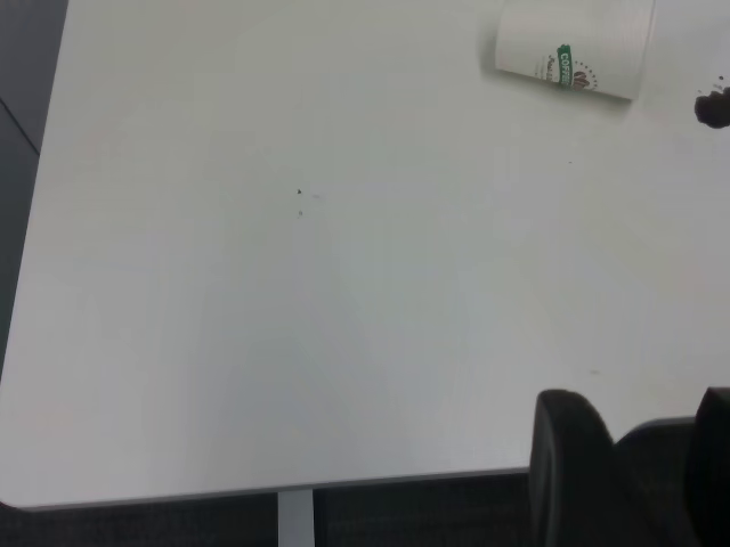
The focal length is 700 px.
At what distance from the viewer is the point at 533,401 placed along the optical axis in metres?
0.480

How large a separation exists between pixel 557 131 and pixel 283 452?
0.344 meters

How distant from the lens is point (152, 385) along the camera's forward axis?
490 millimetres

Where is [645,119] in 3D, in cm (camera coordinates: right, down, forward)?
(22.9, -13.7, 59.2)

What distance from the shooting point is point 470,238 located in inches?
21.29

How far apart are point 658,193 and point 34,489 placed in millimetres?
501

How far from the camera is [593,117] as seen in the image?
0.594 metres

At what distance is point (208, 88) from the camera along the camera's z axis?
2.013ft

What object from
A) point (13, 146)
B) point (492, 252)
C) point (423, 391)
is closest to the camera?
point (423, 391)

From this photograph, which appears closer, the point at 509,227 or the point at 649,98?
the point at 509,227

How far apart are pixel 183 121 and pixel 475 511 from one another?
2.918ft

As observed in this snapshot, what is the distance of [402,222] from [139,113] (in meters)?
0.248

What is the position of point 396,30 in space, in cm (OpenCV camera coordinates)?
(2.2, -23.1, 64.3)

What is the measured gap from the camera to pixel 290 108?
602 mm

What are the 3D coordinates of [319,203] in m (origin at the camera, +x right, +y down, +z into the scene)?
(-0.042, -0.063, 0.558)

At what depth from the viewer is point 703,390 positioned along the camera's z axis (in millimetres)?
484

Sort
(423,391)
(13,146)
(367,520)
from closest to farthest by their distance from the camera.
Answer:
(423,391) → (13,146) → (367,520)

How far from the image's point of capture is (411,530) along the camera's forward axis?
3.956 feet

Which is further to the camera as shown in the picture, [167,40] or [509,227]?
[167,40]

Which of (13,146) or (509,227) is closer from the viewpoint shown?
(509,227)

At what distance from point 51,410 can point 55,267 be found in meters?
0.114

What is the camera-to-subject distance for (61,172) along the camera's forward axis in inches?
22.62

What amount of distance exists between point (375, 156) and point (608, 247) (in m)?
0.198
